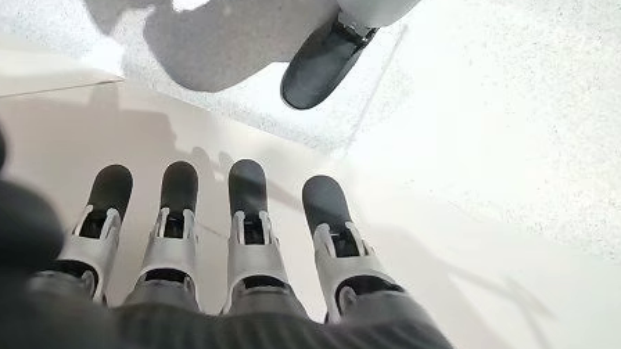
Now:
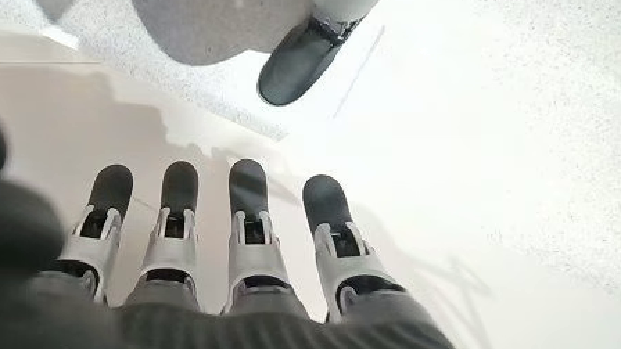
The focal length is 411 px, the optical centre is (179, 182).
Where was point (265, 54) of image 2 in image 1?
[287, 59]
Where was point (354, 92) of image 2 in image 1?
[379, 90]
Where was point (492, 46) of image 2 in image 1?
[520, 34]
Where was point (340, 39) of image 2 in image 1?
[364, 40]
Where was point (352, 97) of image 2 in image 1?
[378, 96]
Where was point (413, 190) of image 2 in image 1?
[447, 186]
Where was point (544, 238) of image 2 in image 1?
[586, 228]
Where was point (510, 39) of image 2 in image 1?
[539, 26]
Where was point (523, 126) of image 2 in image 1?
[557, 114]
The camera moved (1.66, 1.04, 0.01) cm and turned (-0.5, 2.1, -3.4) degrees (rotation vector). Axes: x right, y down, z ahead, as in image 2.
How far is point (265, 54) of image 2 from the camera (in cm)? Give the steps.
Same point in image 1: (287, 59)
Lens distortion: small
Without the rotation = (287, 59) rotated by (0.5, -2.1, 3.4) degrees = (278, 62)
Disparity in x = 278 - 265 = 13 px
Pixels from centre = 278 - 179 = 99 px
Depth = (focal length · move right - pixels from centre · move ahead) / disparity = (411 · 1.66 - 99 · 0.01) / 13 = (682.26 - 0.99) / 13 = 681.27 / 13 = 52.4 cm
